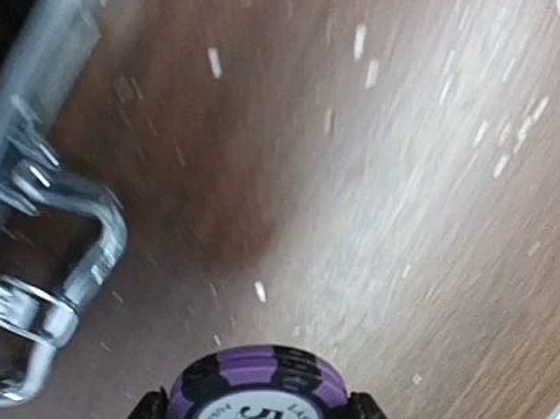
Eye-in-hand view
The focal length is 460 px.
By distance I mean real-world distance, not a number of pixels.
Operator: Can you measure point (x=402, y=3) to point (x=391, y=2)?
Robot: 0.3 centimetres
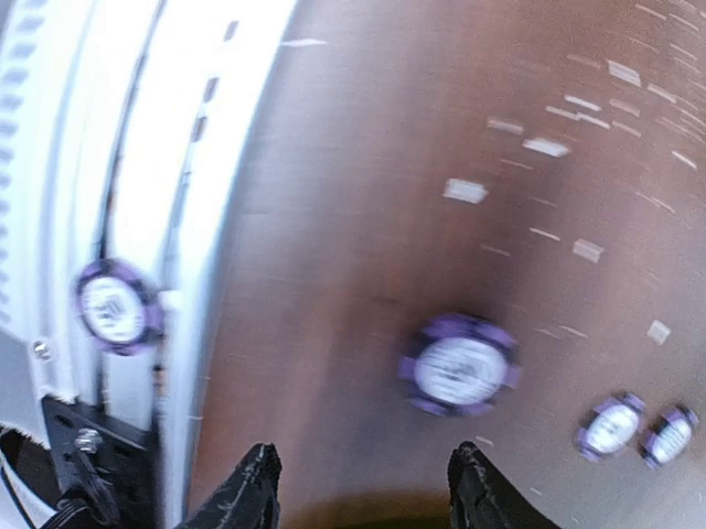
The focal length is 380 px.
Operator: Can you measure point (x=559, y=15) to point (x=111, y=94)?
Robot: 15.7 centimetres
